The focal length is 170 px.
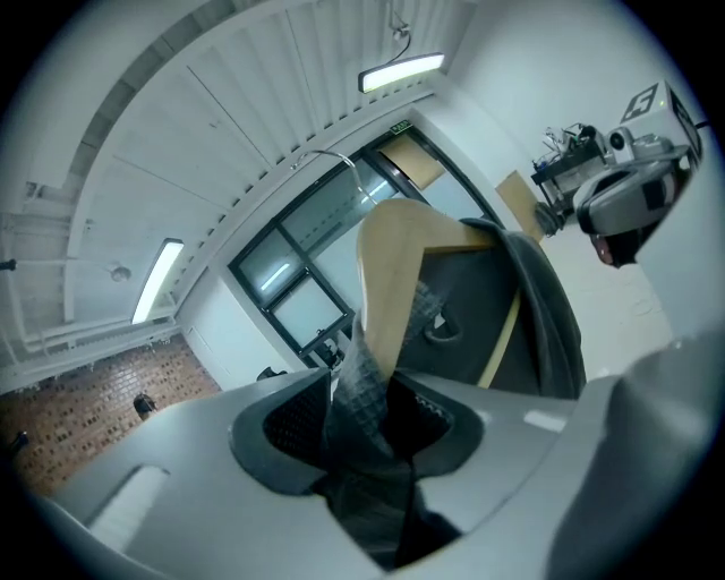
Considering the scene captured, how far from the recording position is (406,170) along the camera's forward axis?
208.1 cm

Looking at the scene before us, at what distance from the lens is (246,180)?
1.553 m

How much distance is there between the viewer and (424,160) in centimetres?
205.9

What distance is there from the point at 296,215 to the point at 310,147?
904 mm

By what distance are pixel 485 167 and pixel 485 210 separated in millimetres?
634

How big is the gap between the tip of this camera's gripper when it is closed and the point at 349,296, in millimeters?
2134

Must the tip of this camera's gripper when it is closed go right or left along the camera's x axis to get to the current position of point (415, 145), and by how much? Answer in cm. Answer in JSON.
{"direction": "right", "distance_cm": 85.4}

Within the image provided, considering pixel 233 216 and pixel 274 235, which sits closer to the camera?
pixel 233 216

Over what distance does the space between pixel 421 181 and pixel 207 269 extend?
3.216 meters

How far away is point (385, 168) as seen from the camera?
6.871ft

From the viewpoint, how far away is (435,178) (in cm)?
207.9

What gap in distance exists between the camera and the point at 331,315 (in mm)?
2219

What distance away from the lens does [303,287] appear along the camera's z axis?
221.1cm

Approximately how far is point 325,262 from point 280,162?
1.382 meters

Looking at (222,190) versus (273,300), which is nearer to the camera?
(222,190)

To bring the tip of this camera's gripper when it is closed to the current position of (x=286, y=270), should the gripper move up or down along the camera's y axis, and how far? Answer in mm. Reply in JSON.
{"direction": "up", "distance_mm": 294}

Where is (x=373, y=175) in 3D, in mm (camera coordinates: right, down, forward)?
(224, -1589, 2147)

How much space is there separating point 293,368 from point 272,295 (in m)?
1.014

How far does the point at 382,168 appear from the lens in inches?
82.44

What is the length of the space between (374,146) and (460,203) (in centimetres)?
148.4

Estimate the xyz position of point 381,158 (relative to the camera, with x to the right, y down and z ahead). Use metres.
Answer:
(0.340, -1.851, 2.082)

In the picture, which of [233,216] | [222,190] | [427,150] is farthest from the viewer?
[427,150]

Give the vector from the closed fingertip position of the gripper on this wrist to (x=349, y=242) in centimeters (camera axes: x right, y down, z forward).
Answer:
(-11.1, -64.1, 208.7)

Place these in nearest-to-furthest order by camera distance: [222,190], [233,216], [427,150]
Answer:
[222,190]
[233,216]
[427,150]

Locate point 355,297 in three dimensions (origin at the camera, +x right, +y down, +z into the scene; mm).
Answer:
(-30, 128, 2240)

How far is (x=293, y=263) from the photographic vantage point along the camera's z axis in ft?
7.316
